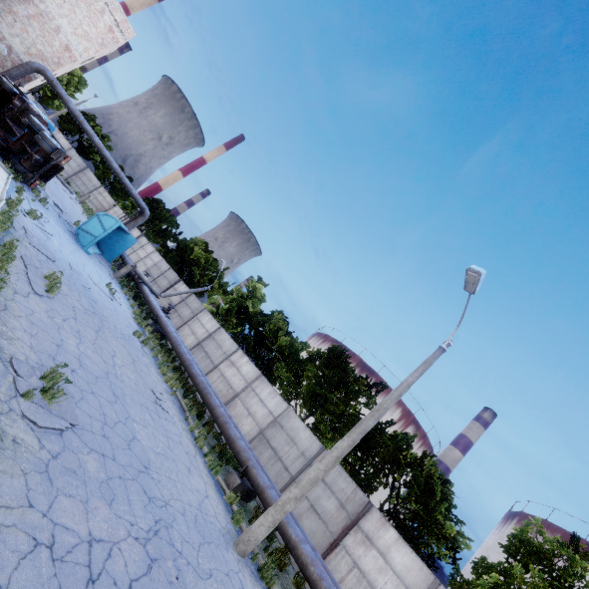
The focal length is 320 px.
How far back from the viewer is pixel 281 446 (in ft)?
49.0

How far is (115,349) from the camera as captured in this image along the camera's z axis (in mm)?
11397

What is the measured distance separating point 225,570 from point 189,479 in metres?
2.56

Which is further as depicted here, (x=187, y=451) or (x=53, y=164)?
(x=53, y=164)

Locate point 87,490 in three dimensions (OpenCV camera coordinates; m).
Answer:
(-3.28, 3.12, 4.96)

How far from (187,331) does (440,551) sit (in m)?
19.4

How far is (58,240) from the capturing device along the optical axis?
51.5 ft

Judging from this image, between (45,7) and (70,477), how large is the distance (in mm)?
31563

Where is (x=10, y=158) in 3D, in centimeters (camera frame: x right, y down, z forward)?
(-1488, -705, 1696)

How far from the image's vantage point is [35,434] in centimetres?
486

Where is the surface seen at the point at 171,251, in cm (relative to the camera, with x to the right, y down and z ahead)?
(-1473, -505, 3852)

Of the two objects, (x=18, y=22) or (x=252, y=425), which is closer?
(x=252, y=425)

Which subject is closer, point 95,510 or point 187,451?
point 95,510

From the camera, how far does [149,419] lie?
9.55 meters

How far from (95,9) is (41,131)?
13.1m

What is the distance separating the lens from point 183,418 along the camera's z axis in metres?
13.0

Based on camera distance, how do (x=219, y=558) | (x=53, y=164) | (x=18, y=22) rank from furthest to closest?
(x=18, y=22)
(x=53, y=164)
(x=219, y=558)

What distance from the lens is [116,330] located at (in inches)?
526

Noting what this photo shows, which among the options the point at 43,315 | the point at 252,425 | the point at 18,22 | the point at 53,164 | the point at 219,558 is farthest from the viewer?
the point at 18,22

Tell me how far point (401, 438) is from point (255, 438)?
7.57m

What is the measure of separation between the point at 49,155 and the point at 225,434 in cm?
1775

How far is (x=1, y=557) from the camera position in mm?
3173

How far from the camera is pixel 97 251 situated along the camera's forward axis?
2354 cm
